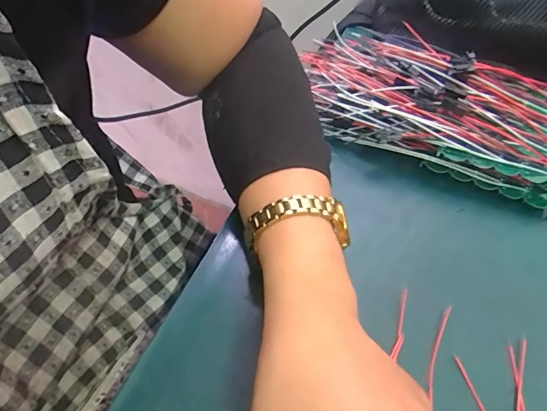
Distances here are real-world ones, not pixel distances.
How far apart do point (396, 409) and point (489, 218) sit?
0.178m

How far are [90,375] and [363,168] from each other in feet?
0.767

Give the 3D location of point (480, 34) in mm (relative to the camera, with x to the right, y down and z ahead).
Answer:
(192, -158, 364)

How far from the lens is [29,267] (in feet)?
0.555

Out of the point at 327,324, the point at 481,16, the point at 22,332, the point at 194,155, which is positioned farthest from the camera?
the point at 194,155

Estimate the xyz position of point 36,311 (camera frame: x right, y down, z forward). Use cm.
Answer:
(-12.8, 5.7, 22.9)

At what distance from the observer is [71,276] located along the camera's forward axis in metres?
0.242

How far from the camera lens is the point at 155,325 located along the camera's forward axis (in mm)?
297

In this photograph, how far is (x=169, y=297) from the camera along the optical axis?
0.309m

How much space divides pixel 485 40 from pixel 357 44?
0.122 meters

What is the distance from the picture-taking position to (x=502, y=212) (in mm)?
285

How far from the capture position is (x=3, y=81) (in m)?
0.139

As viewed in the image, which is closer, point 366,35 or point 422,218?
point 422,218

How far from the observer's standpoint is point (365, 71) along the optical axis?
33.9cm

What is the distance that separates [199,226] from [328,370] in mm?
243

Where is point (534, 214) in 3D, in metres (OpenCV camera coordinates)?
(0.189, 0.006, 0.283)

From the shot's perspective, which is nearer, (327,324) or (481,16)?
(327,324)

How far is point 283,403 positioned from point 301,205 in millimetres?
99

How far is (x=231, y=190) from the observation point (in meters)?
0.275

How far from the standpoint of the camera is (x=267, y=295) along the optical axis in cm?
20.3

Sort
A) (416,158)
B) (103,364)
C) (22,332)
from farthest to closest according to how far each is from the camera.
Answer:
(416,158)
(103,364)
(22,332)

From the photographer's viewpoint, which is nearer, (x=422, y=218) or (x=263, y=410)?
(x=263, y=410)

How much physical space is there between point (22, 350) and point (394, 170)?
0.856 feet
